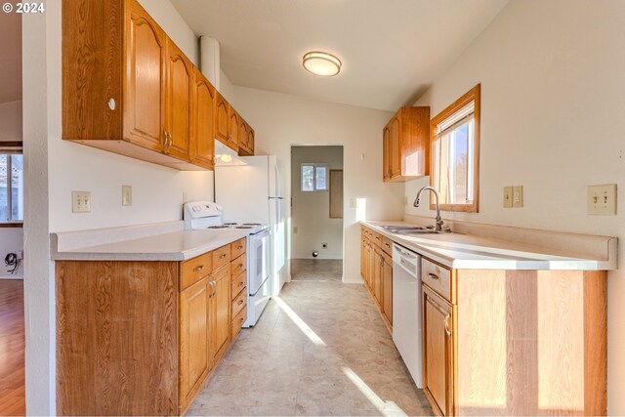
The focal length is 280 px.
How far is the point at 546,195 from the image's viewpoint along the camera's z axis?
4.67 feet

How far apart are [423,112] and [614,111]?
2.08 metres

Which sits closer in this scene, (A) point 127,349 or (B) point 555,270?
(B) point 555,270

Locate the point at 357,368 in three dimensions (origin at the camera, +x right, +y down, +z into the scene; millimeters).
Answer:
(308, 1085, 1874)

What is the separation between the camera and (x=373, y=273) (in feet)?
9.68

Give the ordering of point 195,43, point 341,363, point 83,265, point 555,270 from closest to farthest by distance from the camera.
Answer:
point 555,270, point 83,265, point 341,363, point 195,43

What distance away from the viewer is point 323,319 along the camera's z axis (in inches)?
105

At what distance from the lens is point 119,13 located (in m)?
1.30

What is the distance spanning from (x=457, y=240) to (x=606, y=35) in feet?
3.62

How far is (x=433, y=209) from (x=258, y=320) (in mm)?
2077

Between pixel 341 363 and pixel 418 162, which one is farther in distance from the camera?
pixel 418 162

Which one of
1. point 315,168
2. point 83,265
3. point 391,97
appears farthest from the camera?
point 315,168

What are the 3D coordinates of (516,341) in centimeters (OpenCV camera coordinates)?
(82, 54, 112)

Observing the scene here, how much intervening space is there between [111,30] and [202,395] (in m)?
1.97

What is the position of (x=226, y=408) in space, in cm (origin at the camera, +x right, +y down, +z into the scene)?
(-47, 109, 150)

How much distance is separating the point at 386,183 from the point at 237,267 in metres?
2.48

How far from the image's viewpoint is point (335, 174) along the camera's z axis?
5668 millimetres

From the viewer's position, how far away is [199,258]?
1501mm

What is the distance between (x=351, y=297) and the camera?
3328 mm

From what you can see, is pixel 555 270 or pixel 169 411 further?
pixel 169 411

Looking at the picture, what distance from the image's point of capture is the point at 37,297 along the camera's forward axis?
1267 mm

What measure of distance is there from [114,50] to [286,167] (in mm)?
2656

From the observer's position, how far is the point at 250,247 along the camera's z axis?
256cm
